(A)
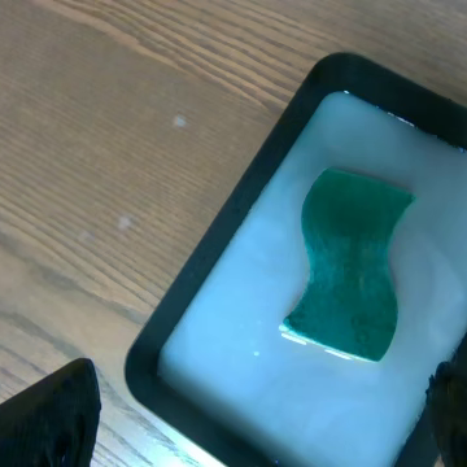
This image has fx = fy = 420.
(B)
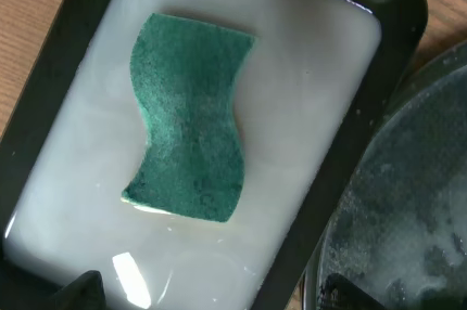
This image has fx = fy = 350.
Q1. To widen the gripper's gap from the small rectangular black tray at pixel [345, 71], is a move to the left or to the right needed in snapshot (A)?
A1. Left.

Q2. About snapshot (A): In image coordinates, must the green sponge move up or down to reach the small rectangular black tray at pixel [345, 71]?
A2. Up.

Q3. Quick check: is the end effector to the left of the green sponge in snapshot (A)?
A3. Yes.

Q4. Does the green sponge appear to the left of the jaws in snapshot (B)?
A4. Yes.

